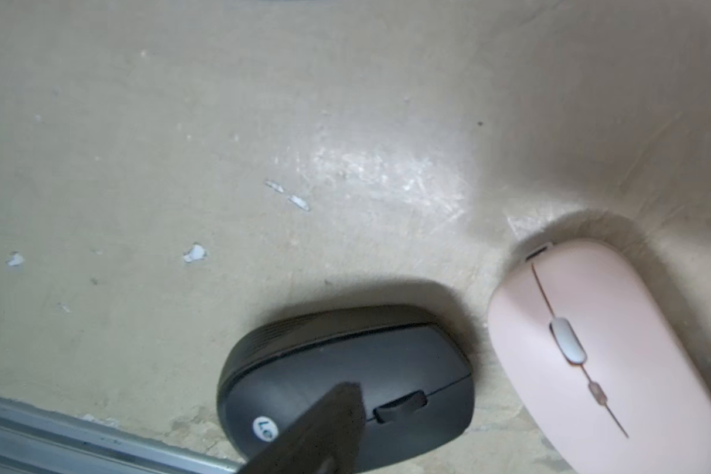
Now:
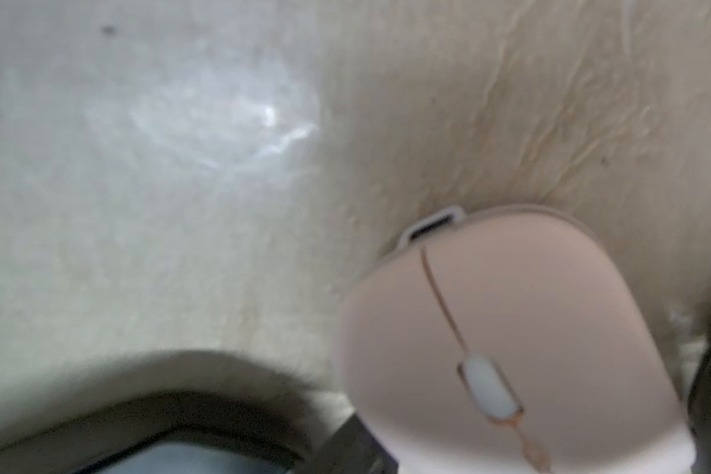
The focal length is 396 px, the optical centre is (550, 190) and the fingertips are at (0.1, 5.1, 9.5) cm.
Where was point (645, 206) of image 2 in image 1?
[708, 252]
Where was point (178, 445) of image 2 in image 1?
[429, 330]
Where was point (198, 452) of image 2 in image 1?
[436, 337]
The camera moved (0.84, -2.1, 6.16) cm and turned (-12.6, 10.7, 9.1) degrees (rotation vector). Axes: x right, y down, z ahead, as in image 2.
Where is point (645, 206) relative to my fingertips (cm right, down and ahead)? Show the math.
Same point in image 1: (708, 252)
Lens distortion: small
With the camera's turn undone = (708, 252) rotated by (12.6, -10.7, -9.1) degrees = (627, 145)
Shift in y = 145 - 206 = -61 px
Pixels from centre = 145 - 190 = -45 px
Depth = (focal length × move down - pixels from centre × move ahead) / shift = (396 × (-2.1) - (-45) × 6.16) / (-61) = (-831.6 - (-277.2)) / (-61) = -554.4 / (-61) = 9.1 cm
Right of the camera = (x - centre x) × depth / focal length = (645 - 550) × 9.1 / 396 = 2.2 cm
Down from the camera = (y - centre y) × depth / focal length = (206 - 190) × 9.1 / 396 = 0.4 cm
Offset = (right, down, depth) - fingertips = (2.2, 0.4, 9.1) - (0.1, 5.1, 9.5) = (2.1, -4.7, -0.4) cm
Between the fingers? no
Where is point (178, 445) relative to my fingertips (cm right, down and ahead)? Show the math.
Same point in image 1: (429, 330)
Lens distortion: small
With the camera's turn undone = (429, 330) rotated by (12.6, -10.7, -9.1) degrees = (370, 267)
Shift in x = 370 - 178 = 192 px
Pixels from centre = 370 - 550 = -180 px
Depth = (focal length × move right - pixels from centre × move ahead) / shift = (396 × 0.84 - (-180) × 6.16) / 192 = (332.64 - (-1108.8)) / 192 = 1441.44 / 192 = 7.5 cm
Right of the camera ≈ -7.1 cm
Down from the camera ≈ 4.5 cm
Offset = (right, down, depth) - fingertips = (-7.1, 4.5, 7.5) - (0.1, 5.1, 9.5) = (-7.2, -0.6, -2.0) cm
Between the fingers? no
